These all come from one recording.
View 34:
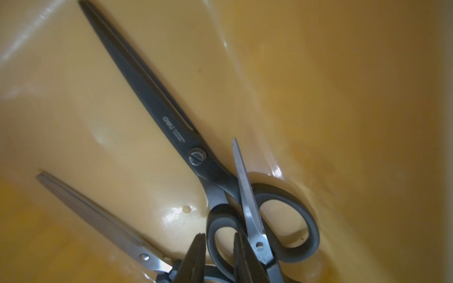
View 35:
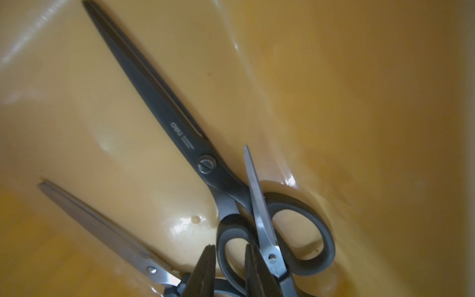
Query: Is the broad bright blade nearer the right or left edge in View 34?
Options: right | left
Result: left
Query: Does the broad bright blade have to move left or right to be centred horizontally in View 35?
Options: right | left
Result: right
